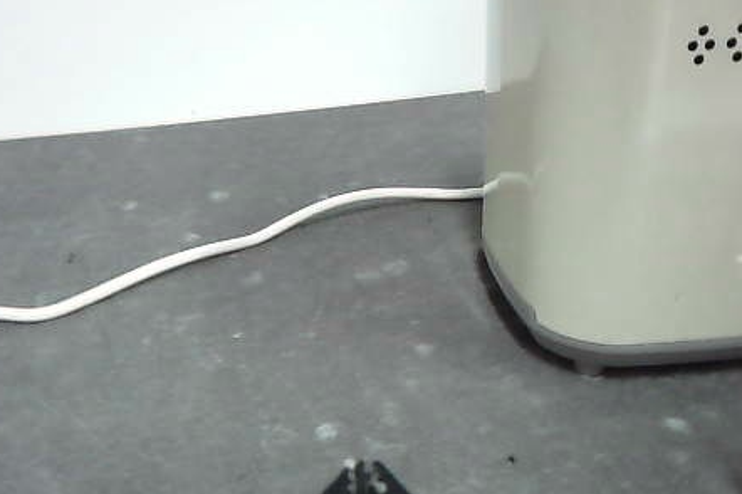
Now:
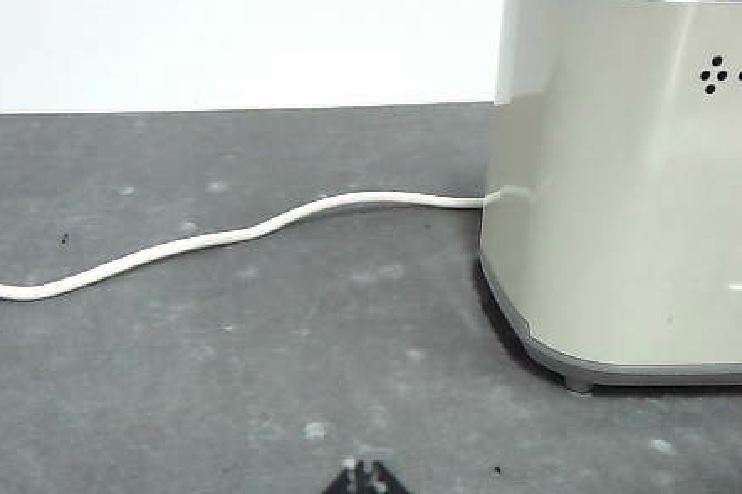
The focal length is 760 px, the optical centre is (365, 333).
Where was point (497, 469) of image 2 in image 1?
[510, 459]
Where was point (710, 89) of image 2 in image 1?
[699, 60]
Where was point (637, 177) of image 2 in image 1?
[631, 154]
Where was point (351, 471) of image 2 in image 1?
on the gripper
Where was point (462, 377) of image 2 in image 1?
[471, 368]
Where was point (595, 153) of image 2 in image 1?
[587, 134]
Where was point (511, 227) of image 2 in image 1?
[511, 215]
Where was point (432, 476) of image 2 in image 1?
[445, 469]
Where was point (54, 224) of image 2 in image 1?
[60, 244]
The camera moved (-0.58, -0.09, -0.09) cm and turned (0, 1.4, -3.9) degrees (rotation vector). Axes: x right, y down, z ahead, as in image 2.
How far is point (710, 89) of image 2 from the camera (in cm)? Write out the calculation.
Match in image 1: (699, 60)
Lens distortion: small
With the camera's turn undone = (699, 60) rotated by (0, -1.4, 3.9) degrees = (695, 85)
Disparity in x = 695 - 710 = -15 px
Pixels from centre = 695 - 365 = 330 px
Depth = (focal length * move right - pixels from centre * move ahead) / disparity = (760 * (-0.58) - 330 * (-0.09)) / (-15) = (-440.8 - (-29.7)) / (-15) = -411.1 / (-15) = 27.4 cm
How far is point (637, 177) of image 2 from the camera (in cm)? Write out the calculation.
Match in image 1: (631, 154)
Lens distortion: small
With the camera's turn undone = (631, 154) rotated by (0, -1.4, 3.9) degrees = (622, 173)
Disparity in x = 622 - 637 = -15 px
Pixels from centre = 622 - 365 = 257 px
Depth = (focal length * move right - pixels from centre * move ahead) / disparity = (760 * (-0.58) - 257 * (-0.09)) / (-15) = (-440.8 - (-23.13)) / (-15) = -417.67 / (-15) = 27.8 cm
